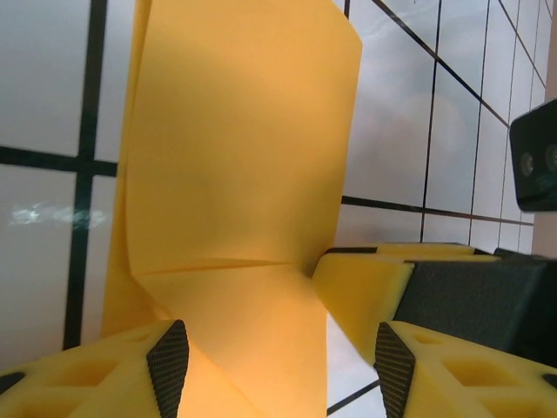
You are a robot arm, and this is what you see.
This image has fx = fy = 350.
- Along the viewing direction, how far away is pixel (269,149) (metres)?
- About 0.125 m
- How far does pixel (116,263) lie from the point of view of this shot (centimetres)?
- About 9.0 cm
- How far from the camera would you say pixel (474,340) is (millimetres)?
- About 100 mm
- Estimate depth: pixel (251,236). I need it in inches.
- About 4.8 in
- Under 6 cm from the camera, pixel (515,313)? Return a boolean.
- False
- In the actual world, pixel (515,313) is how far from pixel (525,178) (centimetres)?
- About 7.3 cm
